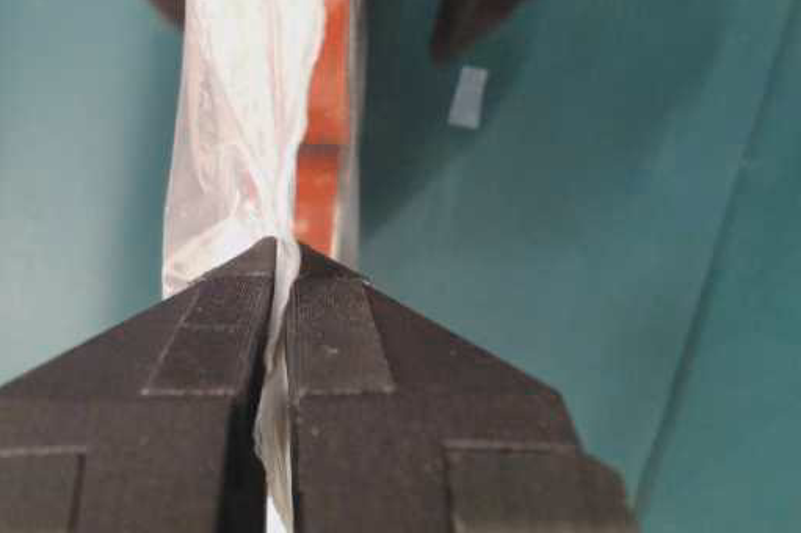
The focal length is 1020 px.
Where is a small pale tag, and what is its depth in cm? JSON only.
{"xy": [467, 96], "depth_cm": 30.7}
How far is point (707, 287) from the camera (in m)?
0.32
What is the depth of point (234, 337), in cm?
10.9
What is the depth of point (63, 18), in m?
0.31
